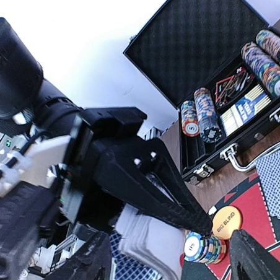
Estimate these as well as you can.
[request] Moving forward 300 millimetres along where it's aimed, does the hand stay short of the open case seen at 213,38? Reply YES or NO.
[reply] YES.
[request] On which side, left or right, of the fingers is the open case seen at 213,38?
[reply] Right.
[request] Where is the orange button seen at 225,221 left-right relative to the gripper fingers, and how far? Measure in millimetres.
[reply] Right 79 millimetres.
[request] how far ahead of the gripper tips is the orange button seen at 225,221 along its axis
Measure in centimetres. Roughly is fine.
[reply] 13 centimetres.
